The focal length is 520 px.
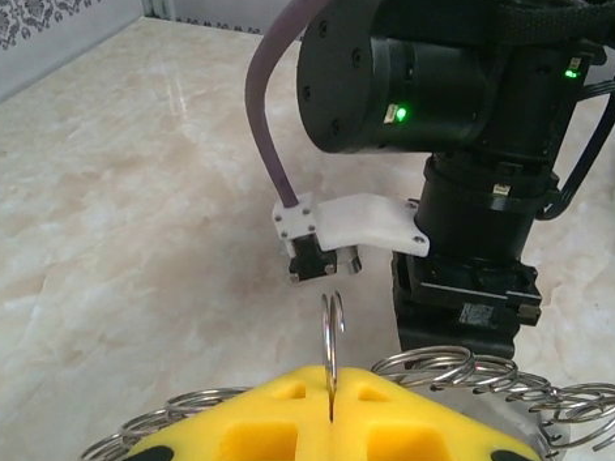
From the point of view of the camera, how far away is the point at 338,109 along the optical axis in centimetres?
18.6

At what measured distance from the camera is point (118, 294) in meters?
0.41

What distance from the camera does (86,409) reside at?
339 millimetres

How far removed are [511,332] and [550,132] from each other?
0.10m

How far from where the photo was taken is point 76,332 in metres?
0.38

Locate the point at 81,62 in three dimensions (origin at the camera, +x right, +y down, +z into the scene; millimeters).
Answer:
(-309, -231, 704)

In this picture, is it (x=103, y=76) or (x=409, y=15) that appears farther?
(x=103, y=76)

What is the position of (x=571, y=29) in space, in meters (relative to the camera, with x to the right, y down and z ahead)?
(0.093, -0.071, 0.174)

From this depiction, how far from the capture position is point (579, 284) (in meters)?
0.40

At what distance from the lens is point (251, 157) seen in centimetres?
53.2

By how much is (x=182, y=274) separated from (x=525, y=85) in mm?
306

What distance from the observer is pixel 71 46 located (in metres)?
0.75

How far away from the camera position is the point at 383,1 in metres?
0.16

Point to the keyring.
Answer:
[332, 334]

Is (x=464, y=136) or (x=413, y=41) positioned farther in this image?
(x=464, y=136)

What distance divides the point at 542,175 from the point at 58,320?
348 millimetres

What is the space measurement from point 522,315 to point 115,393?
0.26 metres

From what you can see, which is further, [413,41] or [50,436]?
[50,436]
